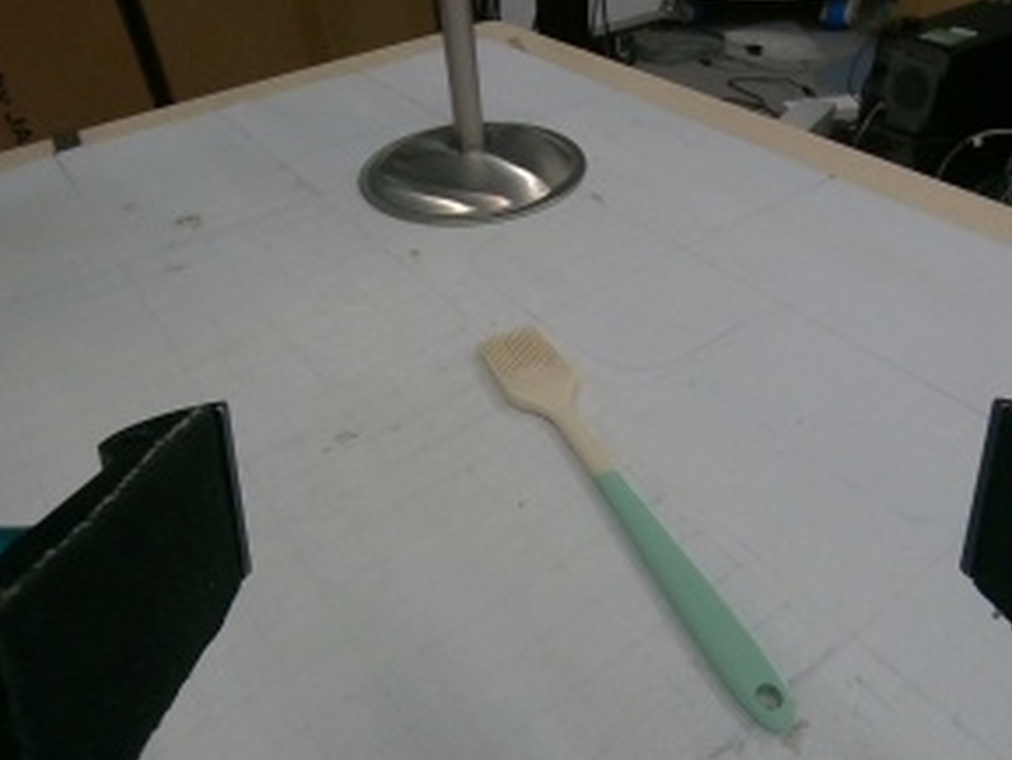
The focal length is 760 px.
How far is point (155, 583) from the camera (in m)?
0.070
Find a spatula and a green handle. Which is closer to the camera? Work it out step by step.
Spatula: at (534, 372), depth ≈ 33.1 cm
Green handle: at (726, 642), depth ≈ 23.3 cm
Depths: 23.3 < 33.1
Closer: green handle
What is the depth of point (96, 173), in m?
0.534
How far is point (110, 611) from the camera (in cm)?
6.4
